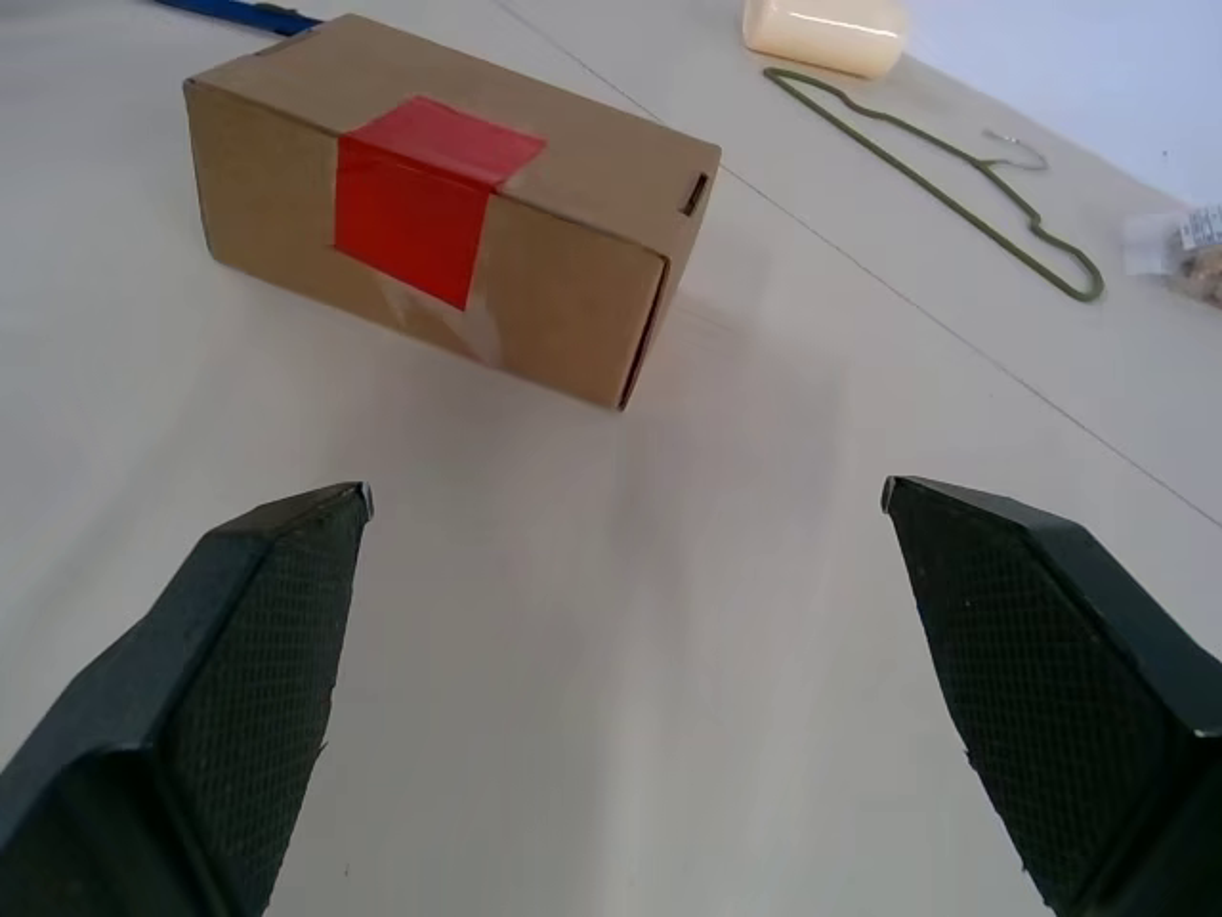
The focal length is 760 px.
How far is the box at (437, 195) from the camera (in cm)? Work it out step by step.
Actual span ≈ 14.3 cm
Opposite edges: (188, 105), (676, 281)
Apparent span = √((676 − 188)² + (281 − 105)²) = 519 px
Distance = focal length × actual span / apparent span = 760 × 14.3 / 519 = 20.9 cm
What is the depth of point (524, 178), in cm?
20.8
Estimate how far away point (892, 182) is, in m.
0.474
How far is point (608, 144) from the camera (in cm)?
23.6
